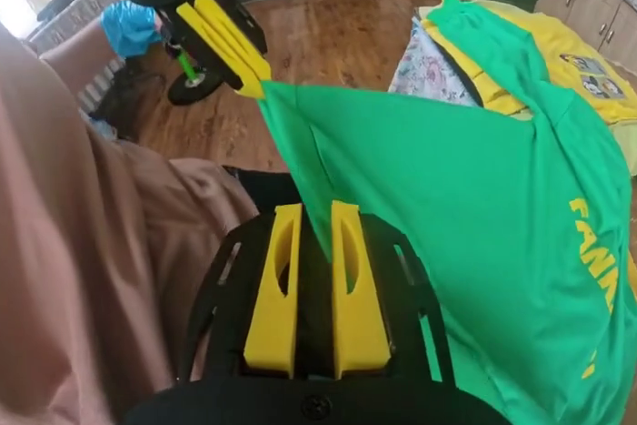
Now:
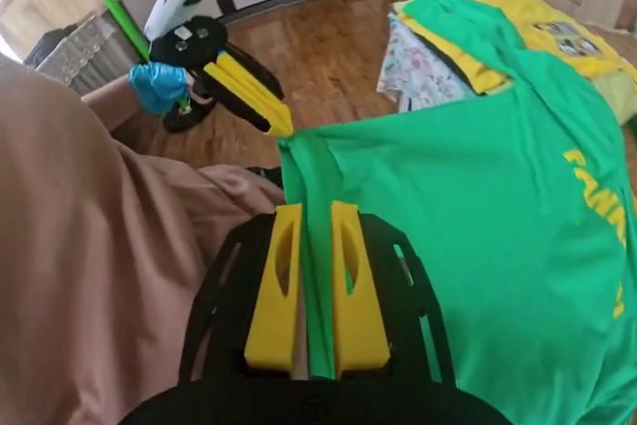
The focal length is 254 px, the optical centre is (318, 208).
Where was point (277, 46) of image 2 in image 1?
[296, 32]
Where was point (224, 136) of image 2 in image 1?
[226, 116]
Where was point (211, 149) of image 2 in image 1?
[211, 128]
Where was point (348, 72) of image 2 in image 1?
[363, 69]
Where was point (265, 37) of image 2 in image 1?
[286, 21]
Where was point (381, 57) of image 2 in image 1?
[397, 60]
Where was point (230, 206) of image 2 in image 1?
[190, 212]
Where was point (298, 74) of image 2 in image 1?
[311, 63]
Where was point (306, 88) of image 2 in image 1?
[316, 79]
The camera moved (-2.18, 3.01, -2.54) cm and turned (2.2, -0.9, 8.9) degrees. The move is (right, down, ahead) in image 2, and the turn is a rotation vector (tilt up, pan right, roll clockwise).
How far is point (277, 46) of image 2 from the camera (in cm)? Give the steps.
Same point in image 1: (296, 32)
Lens distortion: too large to triangulate
Depth by eye ~ 173.6 cm
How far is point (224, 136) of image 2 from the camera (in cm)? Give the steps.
Same point in image 1: (226, 116)
Lens distortion: too large to triangulate
Depth by eye ~ 135.4 cm
